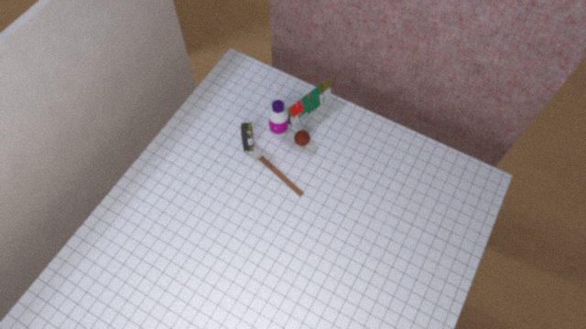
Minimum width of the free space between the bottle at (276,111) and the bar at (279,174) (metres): 0.063 m
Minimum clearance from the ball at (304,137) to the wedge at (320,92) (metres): 0.035 m
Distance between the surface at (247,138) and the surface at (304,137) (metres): 0.137 m
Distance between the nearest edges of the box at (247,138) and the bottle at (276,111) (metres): 0.047 m
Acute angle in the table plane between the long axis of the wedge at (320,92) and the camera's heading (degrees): 46°
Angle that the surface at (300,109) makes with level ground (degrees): 76°
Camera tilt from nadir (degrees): 29°
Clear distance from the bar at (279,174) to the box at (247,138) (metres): 0.025 m
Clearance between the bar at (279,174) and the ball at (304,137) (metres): 0.078 m
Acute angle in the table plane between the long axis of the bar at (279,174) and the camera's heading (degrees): 46°
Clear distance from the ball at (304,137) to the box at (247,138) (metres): 0.100 m
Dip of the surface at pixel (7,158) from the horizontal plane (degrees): 90°
